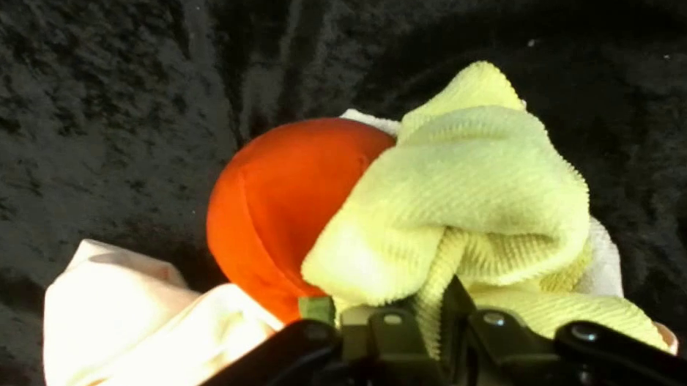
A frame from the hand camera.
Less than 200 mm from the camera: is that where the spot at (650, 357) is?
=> Yes
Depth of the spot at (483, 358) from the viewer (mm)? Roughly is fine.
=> 121 mm
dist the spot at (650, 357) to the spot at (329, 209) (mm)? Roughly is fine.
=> 89 mm
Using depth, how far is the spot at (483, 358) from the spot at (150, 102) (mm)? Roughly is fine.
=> 180 mm
